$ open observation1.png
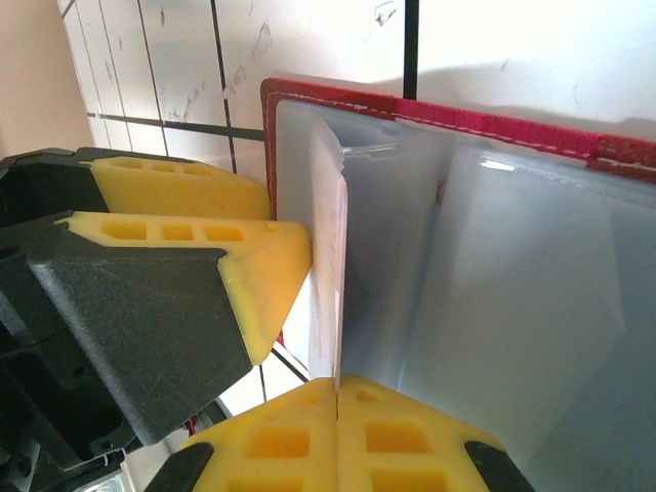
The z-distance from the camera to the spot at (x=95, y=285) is 0.082 m.
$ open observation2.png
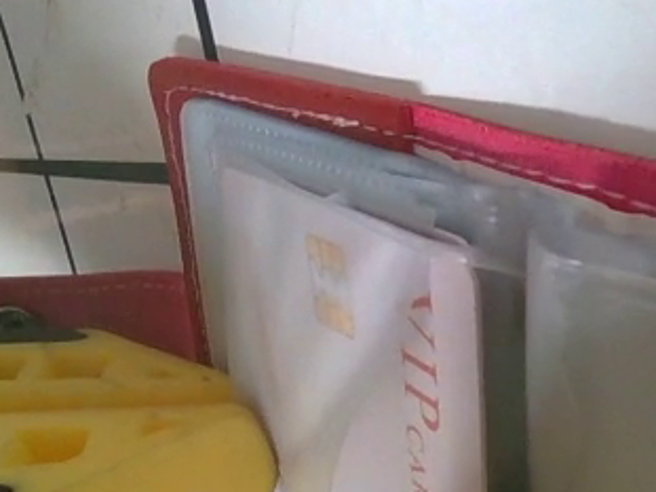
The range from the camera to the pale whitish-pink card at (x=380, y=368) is 0.095 m.
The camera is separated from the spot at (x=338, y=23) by 0.098 m.
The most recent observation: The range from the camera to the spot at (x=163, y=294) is 0.160 m.
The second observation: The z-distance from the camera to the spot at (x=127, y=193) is 0.172 m.
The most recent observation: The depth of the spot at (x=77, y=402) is 0.132 m.
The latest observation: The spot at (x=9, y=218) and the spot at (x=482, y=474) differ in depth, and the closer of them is the spot at (x=482, y=474).
